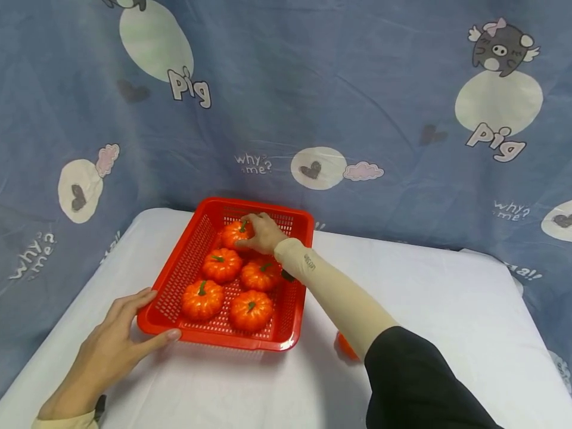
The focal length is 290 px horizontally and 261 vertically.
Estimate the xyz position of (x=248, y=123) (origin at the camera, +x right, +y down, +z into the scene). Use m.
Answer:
(-0.075, -0.204, 0.591)

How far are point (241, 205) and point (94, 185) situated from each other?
0.286m

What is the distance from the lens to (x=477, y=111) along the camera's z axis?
51.8 cm

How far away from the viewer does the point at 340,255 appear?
802 mm

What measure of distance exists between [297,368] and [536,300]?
0.652 metres

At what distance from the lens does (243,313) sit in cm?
54.1

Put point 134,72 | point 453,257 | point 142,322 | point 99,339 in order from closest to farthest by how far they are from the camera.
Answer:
point 99,339
point 142,322
point 134,72
point 453,257

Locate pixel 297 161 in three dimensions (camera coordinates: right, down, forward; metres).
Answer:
(0.026, -0.131, 0.637)

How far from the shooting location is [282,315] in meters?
0.606

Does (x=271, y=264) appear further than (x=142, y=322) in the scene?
Yes

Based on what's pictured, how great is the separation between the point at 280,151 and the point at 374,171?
8.62 inches

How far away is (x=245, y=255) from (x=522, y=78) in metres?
0.616

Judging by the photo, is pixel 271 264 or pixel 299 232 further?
pixel 299 232

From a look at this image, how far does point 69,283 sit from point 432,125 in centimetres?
77.2

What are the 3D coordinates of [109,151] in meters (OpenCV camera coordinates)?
(-0.358, -0.143, 0.614)

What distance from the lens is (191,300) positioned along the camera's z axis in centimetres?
55.1

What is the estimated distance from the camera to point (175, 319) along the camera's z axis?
567 millimetres

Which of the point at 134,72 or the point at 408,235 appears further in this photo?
the point at 408,235

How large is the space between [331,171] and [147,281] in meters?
0.486

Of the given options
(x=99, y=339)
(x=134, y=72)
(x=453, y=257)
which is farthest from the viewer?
(x=453, y=257)

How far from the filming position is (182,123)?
63.6cm

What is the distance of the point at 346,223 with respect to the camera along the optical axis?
78.9 centimetres

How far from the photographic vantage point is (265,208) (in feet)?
2.196
